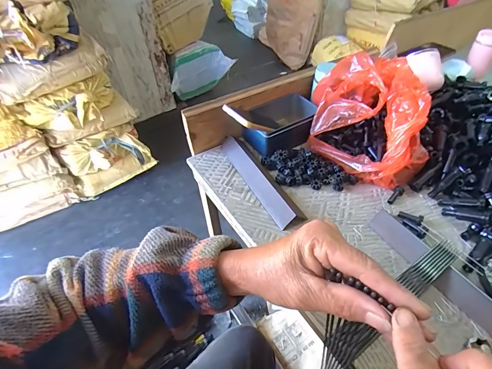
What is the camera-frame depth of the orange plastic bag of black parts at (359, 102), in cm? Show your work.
Edges: (365, 52), (366, 182)
Real size parallel to the image plane ≈ 24.4 cm
Size in the image = √((366 − 365)² + (182 − 52)²) = 130 px
Focal length ≈ 300 px
Depth = focal length × real size / size in the image = 300 × 24.4 / 130 = 56.3 cm
